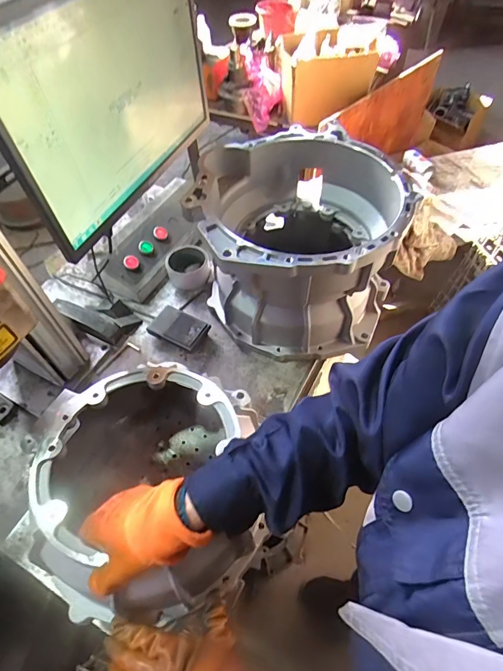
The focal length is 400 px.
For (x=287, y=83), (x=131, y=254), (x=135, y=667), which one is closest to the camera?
(x=135, y=667)

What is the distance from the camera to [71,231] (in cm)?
56.4

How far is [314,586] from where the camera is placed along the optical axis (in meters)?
1.177

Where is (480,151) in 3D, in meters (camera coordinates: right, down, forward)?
(0.989, -0.793, 1.710)

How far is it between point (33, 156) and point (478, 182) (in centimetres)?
171.9

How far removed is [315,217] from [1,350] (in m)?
0.618

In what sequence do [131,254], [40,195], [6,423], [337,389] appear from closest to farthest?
[337,389]
[40,195]
[6,423]
[131,254]

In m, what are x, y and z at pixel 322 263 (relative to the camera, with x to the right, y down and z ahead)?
(0.091, -0.093, 0.511)

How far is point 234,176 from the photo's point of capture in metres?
0.705

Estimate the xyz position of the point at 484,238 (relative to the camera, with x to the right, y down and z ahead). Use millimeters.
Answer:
(778, -326, 1324)

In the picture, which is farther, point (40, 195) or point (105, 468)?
point (105, 468)

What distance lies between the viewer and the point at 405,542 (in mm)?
258

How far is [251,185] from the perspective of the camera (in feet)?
2.327

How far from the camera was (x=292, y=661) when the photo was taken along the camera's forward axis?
3.549 ft

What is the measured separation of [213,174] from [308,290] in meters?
0.265

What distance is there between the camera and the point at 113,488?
61.1 centimetres

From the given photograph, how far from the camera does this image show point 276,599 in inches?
45.86

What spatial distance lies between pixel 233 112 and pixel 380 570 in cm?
222.3

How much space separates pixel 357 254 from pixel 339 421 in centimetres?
25.1

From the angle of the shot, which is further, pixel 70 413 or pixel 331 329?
pixel 331 329

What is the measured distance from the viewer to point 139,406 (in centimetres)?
65.3

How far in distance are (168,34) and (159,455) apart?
2.297ft

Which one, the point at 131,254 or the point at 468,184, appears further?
the point at 468,184
